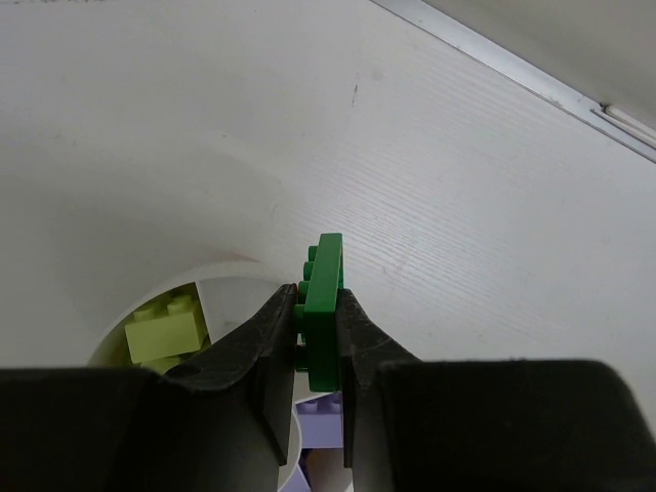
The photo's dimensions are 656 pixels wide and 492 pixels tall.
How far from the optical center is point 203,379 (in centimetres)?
6.8

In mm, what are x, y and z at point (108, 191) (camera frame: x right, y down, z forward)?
(-146, -40, 260)

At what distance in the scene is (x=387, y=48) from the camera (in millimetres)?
293

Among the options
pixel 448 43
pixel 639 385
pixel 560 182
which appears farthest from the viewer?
pixel 639 385

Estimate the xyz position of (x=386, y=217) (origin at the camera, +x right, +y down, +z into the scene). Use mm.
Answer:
(42, -26, 304)

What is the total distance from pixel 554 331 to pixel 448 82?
0.228 meters

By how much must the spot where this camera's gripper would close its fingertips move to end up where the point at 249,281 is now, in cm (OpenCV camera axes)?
(-5.2, 0.5, 13.4)

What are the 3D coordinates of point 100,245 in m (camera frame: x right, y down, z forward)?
(-0.152, -0.004, 0.262)

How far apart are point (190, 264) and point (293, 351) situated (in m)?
0.179

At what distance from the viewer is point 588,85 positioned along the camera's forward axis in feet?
1.109

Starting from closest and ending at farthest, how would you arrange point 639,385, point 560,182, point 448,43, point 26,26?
1. point 26,26
2. point 448,43
3. point 560,182
4. point 639,385

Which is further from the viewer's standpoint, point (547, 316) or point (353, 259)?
point (547, 316)

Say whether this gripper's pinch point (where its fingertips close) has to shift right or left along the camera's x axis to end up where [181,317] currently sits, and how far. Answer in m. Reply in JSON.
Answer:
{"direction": "left", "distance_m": 0.066}

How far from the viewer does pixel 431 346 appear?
321 mm

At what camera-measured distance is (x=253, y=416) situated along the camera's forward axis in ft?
0.218

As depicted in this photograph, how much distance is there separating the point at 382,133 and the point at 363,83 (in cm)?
3.9

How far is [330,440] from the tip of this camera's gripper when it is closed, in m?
0.114

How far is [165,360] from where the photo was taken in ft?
0.654

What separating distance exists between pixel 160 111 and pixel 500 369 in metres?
0.282

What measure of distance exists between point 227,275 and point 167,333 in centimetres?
9.0

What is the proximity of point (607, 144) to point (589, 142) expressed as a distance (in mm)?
18

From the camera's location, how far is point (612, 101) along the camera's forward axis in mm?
347

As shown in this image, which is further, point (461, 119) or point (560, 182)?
point (560, 182)

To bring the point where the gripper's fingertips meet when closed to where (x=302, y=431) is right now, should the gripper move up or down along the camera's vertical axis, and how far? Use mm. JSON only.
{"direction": "down", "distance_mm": 82}

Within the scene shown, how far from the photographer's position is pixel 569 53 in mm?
313

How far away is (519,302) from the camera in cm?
33.5

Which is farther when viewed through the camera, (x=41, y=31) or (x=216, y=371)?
(x=41, y=31)
